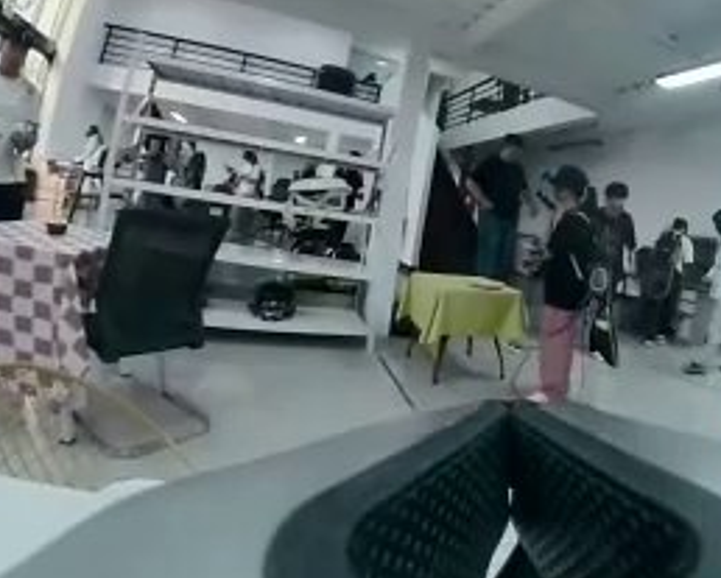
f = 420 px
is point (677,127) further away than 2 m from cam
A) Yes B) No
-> A
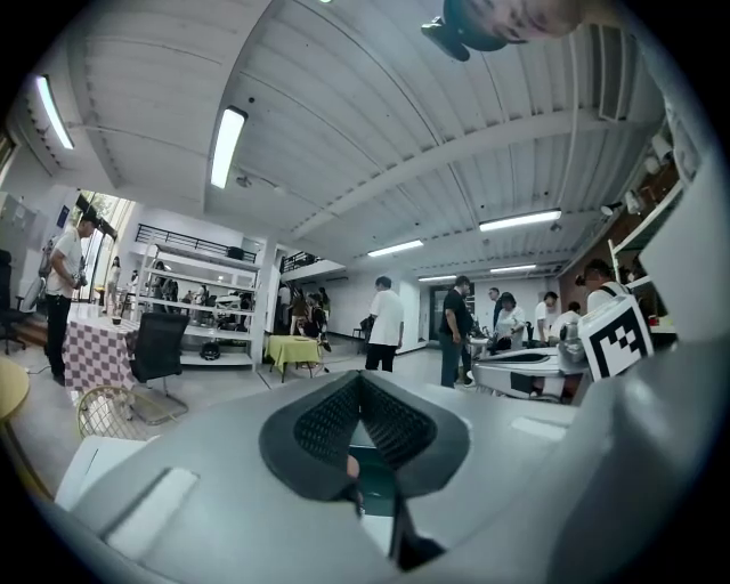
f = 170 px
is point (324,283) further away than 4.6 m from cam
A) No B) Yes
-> B
